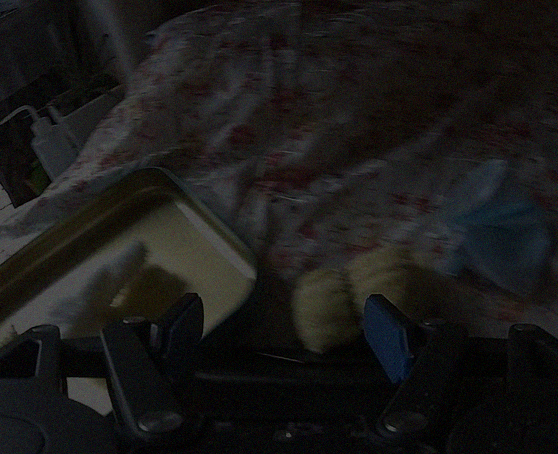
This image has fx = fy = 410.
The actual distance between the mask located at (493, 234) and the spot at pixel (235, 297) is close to 189 millimetres.
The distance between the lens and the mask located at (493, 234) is 248 millimetres.
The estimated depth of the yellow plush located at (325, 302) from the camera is 256 millimetres.
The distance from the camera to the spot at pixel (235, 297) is 311 millimetres.
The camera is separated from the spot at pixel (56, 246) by 374 millimetres.
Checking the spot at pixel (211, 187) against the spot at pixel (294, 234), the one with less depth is the spot at pixel (294, 234).
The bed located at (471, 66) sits 385 millimetres from the camera.
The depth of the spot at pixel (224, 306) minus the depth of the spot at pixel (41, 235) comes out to -53 millimetres.
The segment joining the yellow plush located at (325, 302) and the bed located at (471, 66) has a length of 304 millimetres.
